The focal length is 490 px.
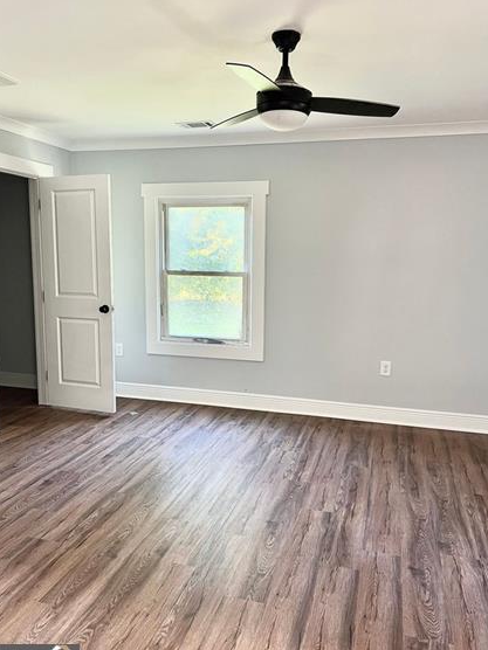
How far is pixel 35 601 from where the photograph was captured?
204cm

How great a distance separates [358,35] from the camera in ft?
7.66

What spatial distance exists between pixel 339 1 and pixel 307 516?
251 centimetres

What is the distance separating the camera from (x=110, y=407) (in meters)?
4.40

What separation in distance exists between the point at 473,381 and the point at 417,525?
184cm

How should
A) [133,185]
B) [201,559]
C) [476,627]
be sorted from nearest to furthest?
[476,627] → [201,559] → [133,185]

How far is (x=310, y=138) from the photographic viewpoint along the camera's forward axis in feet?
13.8

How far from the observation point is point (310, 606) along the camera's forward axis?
206 centimetres

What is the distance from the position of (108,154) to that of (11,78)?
1.83 m

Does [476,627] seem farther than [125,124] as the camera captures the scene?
No

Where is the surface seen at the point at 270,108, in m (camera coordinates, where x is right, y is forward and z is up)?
(0.12, 2.23, 0.98)

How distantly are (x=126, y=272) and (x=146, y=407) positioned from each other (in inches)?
52.6

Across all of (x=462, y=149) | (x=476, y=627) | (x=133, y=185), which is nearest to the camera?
(x=476, y=627)

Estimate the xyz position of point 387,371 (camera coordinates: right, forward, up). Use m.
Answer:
(1.25, 4.30, -0.40)

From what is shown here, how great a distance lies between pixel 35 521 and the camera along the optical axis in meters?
2.64

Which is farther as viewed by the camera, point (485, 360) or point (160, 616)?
point (485, 360)

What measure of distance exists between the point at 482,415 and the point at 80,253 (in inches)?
147

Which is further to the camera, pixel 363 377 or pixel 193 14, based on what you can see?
pixel 363 377

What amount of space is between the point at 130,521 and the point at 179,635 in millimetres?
876

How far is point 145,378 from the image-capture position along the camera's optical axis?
4948 mm

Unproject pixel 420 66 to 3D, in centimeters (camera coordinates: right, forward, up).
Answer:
(97, 272, 142)

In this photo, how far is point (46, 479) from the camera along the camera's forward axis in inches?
124

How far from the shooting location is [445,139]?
3.99m
